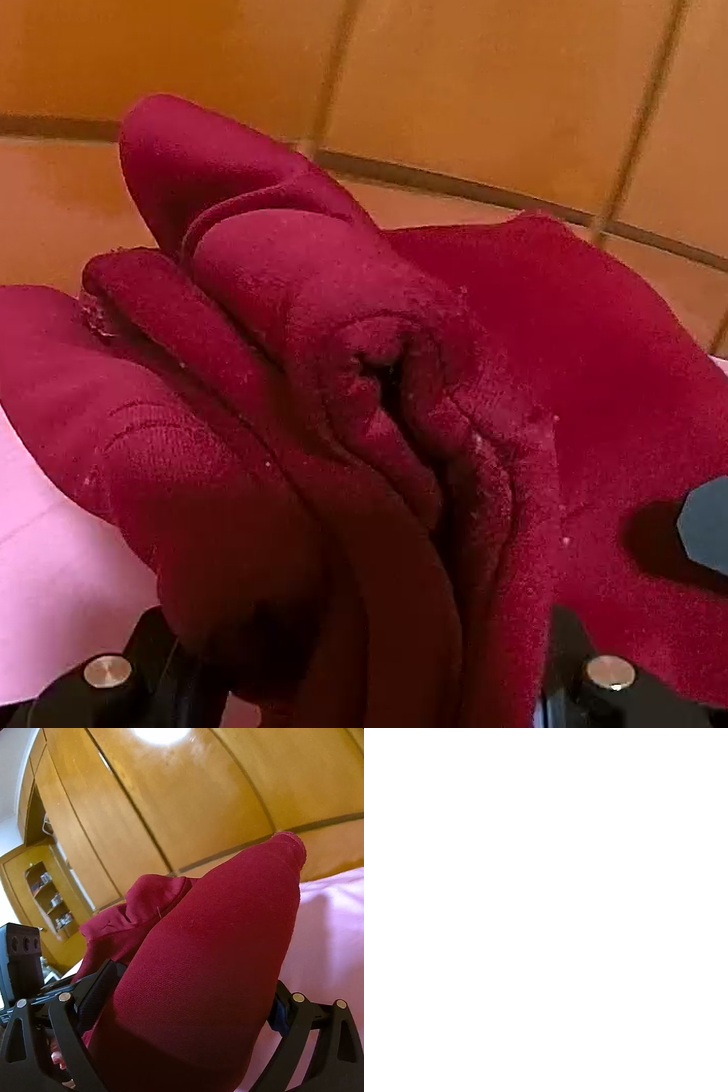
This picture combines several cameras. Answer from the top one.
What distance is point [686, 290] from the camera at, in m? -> I'd say 0.830 metres.
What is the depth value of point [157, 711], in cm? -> 7.1 centimetres from the camera.
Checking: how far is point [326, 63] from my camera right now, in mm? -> Around 476 millimetres.
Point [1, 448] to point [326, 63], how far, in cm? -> My estimate is 37.8 centimetres.
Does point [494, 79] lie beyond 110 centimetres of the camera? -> No.
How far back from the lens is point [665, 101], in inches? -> Maybe 24.9 inches.
